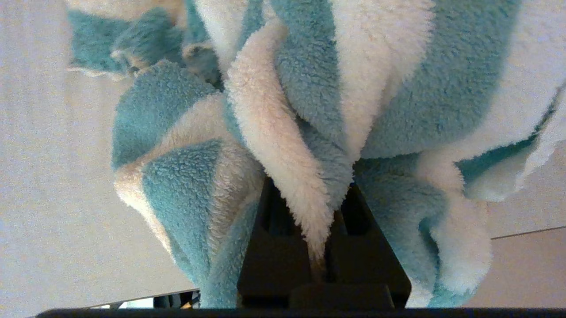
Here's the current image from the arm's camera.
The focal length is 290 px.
Along the camera's viewing axis, point (61, 16) is 6.5 in out.
From the camera's viewpoint, the closer of point (125, 215) and point (142, 52) is point (142, 52).
The 3D distance between point (111, 195) and point (125, 215) comes to 0.6 in.
Measured from the camera, point (100, 39) is 6.5 in away.
